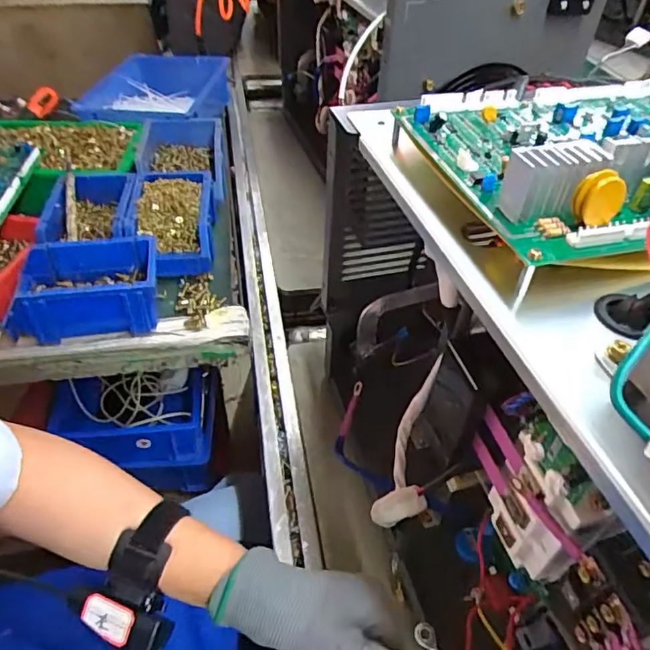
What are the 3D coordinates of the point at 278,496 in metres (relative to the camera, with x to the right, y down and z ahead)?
(-0.044, 0.162, 0.500)

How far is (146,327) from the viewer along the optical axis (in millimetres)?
597

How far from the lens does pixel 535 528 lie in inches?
12.58

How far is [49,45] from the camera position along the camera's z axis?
155.3 centimetres

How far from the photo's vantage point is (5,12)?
5.063 feet

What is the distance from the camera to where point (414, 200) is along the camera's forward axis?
1.056ft

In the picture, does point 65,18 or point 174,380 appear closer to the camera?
point 174,380

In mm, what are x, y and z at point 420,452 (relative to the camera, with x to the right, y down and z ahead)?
(94, 126, 524)

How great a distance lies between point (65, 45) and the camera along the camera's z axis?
60.47 inches

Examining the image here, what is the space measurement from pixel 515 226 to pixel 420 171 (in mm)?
107

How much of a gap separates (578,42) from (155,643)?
76.0cm

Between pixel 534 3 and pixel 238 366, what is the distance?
1.771ft

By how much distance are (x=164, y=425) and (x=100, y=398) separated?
17.2cm

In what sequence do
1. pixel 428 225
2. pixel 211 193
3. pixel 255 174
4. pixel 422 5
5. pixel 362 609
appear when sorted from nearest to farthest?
pixel 428 225, pixel 362 609, pixel 422 5, pixel 211 193, pixel 255 174

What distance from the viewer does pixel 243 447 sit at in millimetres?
773

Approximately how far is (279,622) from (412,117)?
0.336m

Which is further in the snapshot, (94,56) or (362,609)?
(94,56)

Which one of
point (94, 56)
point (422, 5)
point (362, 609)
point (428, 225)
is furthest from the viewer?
point (94, 56)

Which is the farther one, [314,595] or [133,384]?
[133,384]

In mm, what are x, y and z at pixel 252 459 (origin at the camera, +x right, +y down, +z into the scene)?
(-106, 196, 774)

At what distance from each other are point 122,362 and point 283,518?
25.7cm

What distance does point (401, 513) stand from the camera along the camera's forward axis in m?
0.396

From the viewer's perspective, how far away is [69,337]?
0.587m
